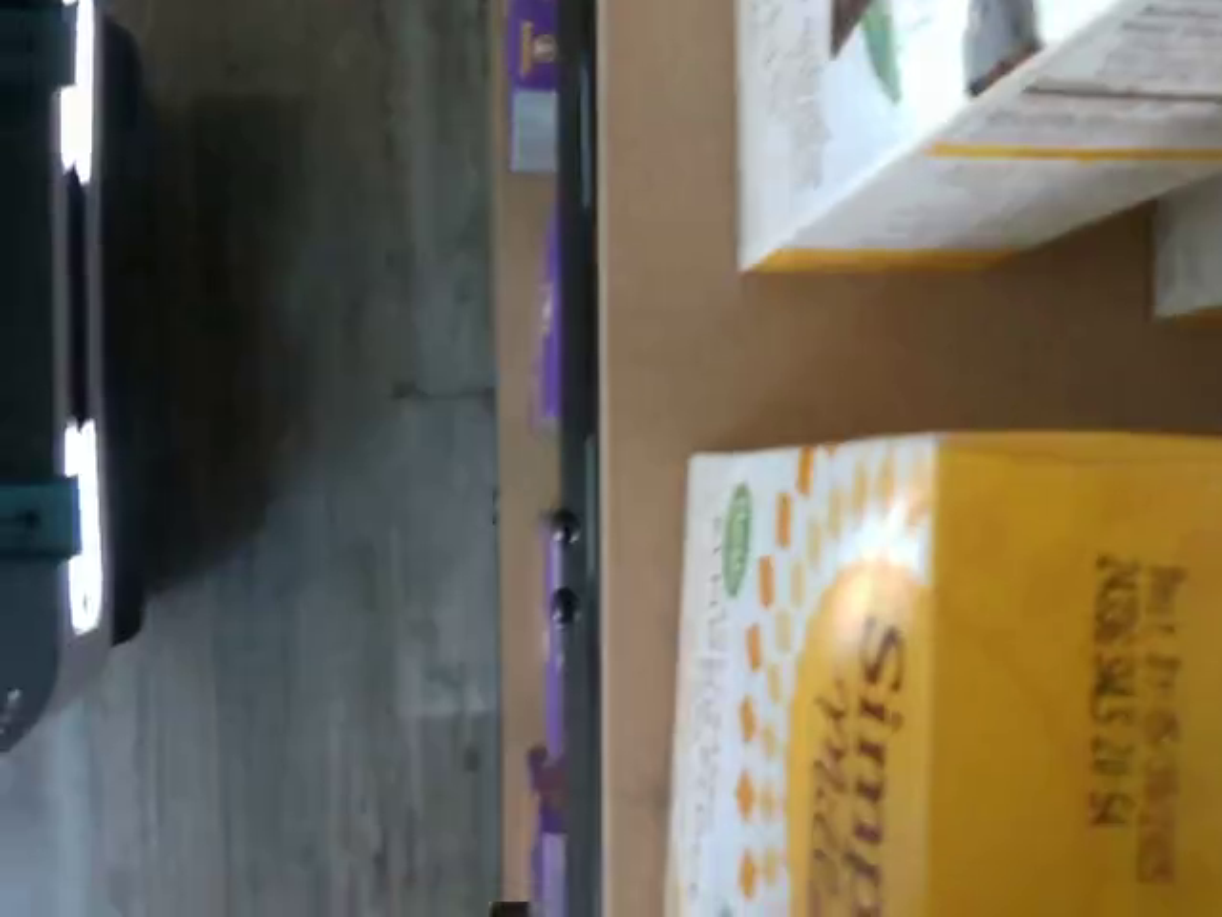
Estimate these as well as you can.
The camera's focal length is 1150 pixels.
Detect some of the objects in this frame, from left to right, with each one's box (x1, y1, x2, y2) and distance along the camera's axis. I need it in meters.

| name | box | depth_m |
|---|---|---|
| purple box | [506, 0, 558, 174] | 0.685 |
| purple box | [529, 747, 567, 917] | 0.693 |
| purple box | [535, 218, 561, 428] | 0.711 |
| yellow tea box | [666, 434, 1222, 917] | 0.111 |
| yellow tea box | [735, 0, 1222, 271] | 0.163 |

